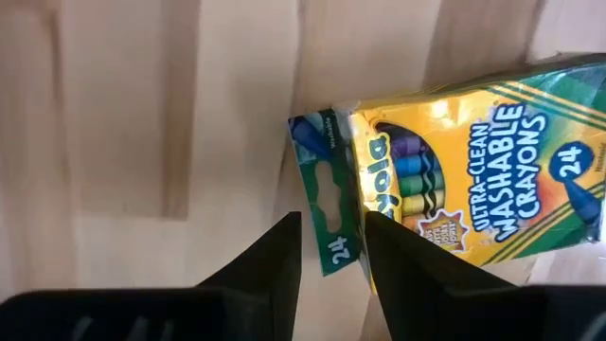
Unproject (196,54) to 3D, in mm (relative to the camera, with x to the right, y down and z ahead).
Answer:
(-41, -42, 110)

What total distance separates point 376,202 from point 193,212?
0.245ft

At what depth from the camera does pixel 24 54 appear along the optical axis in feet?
0.336

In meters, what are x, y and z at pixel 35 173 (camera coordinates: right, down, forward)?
(-0.103, 0.002, 0.114)

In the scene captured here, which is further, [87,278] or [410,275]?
[87,278]

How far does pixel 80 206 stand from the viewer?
12.0 centimetres

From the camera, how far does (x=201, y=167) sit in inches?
4.81

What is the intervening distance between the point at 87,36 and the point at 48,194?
62 mm

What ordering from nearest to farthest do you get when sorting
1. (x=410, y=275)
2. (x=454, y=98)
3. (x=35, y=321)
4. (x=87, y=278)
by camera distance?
1. (x=35, y=321)
2. (x=410, y=275)
3. (x=454, y=98)
4. (x=87, y=278)

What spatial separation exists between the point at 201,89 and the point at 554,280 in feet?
0.681

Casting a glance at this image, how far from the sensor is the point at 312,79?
118mm

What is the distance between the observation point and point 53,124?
0.110 m

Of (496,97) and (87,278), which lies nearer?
(496,97)

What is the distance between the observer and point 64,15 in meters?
0.101

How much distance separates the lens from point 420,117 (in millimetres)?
106

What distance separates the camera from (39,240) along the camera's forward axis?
122 mm

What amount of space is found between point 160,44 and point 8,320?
9.7 centimetres

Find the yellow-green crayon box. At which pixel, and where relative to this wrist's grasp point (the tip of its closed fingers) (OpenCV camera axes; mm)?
[473, 180], offset (52, -14, 6)
